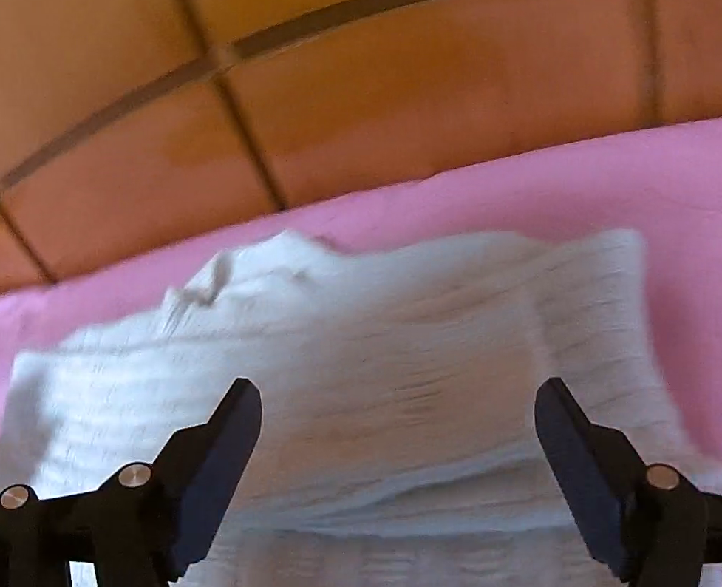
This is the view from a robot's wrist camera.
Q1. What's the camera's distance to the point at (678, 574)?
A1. 46 mm

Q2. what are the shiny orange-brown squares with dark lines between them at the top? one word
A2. Tiles

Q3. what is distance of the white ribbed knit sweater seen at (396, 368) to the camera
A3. 217 mm

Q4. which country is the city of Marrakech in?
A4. Marrakech is in Morocco.

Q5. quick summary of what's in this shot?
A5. A black gripper is over a folded white ribbed fabric item lying on a pink surface.

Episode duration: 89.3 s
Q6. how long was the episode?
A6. The episode lasted 89.3 s.

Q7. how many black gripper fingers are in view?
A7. There are two black gripper fingers in view.

